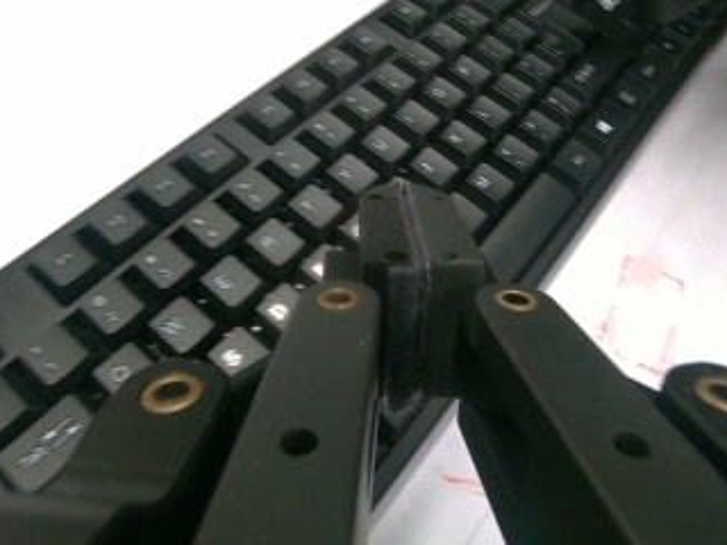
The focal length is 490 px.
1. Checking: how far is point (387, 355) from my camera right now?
0.086 metres
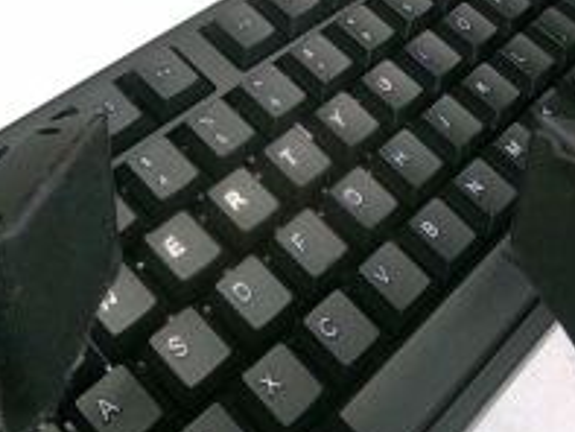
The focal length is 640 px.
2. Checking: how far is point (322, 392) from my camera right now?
0.137 metres
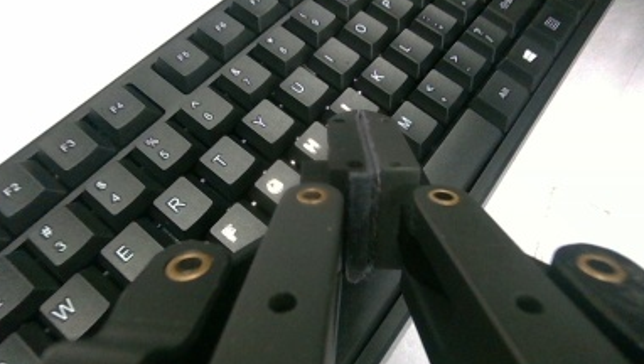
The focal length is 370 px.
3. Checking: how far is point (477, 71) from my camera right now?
0.138 metres
